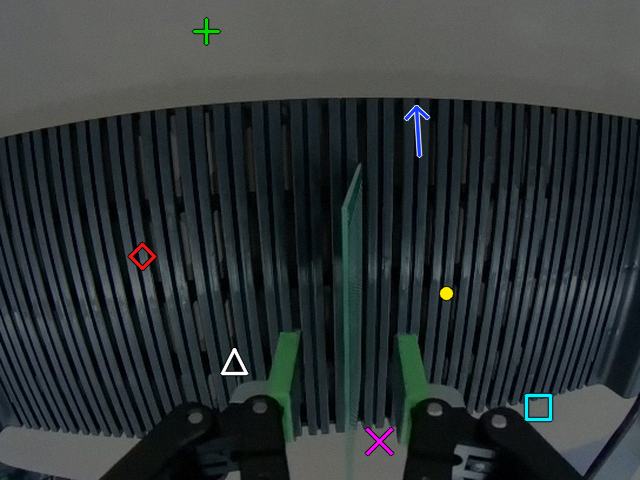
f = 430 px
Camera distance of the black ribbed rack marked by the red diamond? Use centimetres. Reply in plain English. That's 18.0 centimeters.
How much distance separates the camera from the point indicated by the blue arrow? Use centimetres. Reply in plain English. 17.3 centimeters.
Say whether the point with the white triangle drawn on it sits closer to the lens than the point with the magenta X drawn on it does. yep
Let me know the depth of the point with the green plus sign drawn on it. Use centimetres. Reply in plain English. Somewhere near 17.2 centimeters.
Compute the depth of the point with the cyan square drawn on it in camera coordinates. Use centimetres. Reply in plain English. Somewhere near 26.4 centimeters.
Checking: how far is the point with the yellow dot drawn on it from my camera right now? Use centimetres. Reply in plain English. Depth: 20.2 centimeters.
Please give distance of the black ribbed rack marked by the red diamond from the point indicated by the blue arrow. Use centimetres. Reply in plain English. Straight line: 13.8 centimeters.
